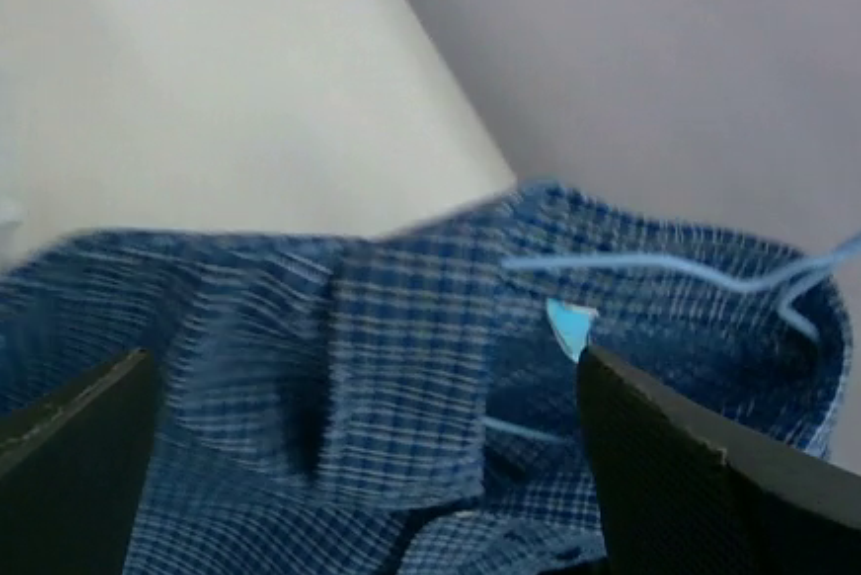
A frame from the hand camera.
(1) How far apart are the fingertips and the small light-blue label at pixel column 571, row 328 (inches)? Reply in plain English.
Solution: My estimate: 4.8 inches.
